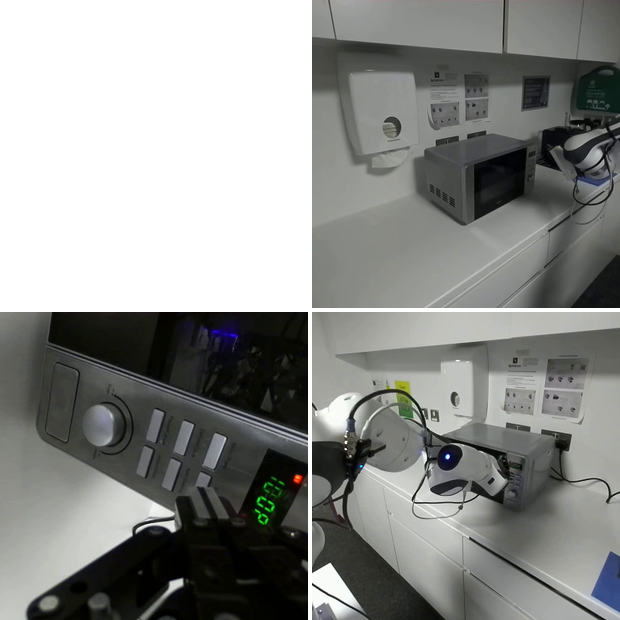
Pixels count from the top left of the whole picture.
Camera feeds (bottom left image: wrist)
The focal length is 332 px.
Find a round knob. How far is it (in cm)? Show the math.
Pixel: (103, 425)
Opposite edges: (102, 403), (106, 446)
Apparent size = sqrt((106 - 102)^2 + (446 - 403)^2) = 43 px
Actual size: about 3.2 cm
Distance from the camera = focal length * actual size / apparent size = 332 * 3.2 / 43 = 24.7 cm
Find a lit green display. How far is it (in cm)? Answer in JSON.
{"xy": [275, 489], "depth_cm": 20.1}
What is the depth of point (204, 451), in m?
0.219
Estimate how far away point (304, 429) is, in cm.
18.4
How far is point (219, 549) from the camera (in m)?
0.106
